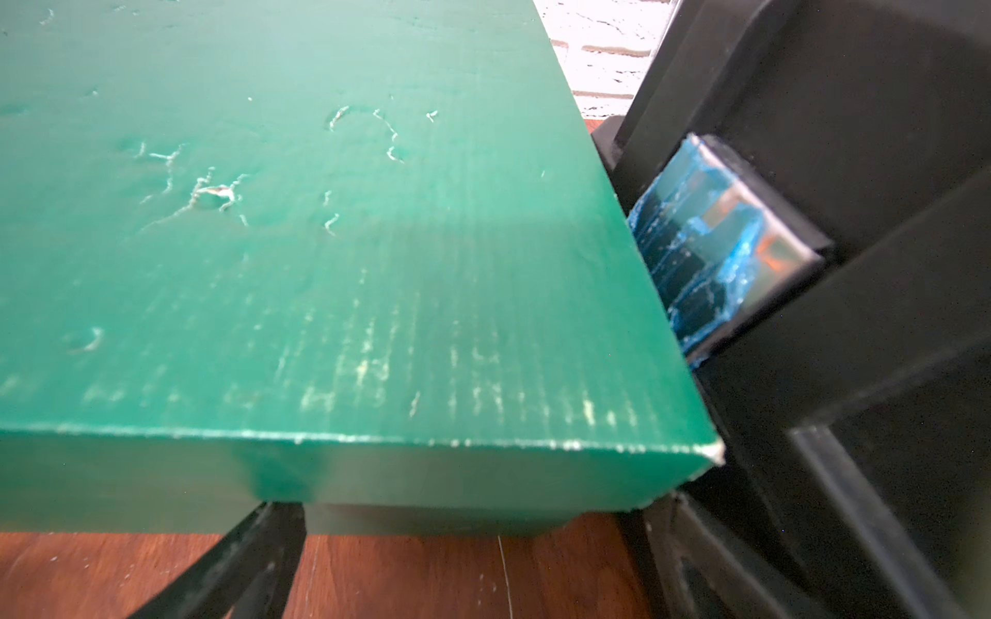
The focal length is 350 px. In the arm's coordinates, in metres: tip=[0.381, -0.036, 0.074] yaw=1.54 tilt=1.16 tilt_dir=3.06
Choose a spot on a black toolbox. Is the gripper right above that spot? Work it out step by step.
Black toolbox: at (857, 267)
Where the gripper would land: (484, 503)
Error right in the image ≈ 0.064 m
Error up in the image ≈ 0.027 m
Image right, in the arm's axes = (cos(yaw), sin(yaw)) = (cos(1.54), sin(1.54)) = (0.031, 1.000)
Image up, in the arm's axes = (-sin(yaw), cos(yaw)) = (-1.000, 0.031)
Move = error right × image right + error up × image up = 0.064 × (0.031, 1.000) + 0.027 × (-1.000, 0.031) = (-0.025, 0.065) m
Target = tip + move = (0.381, -0.036) + (-0.025, 0.065) = (0.356, 0.029) m
Length of the move = √((-0.025)² + 0.065²) = 0.070 m
Lined up (within 0.02 m)? 0.070 ≥ 0.02, so no
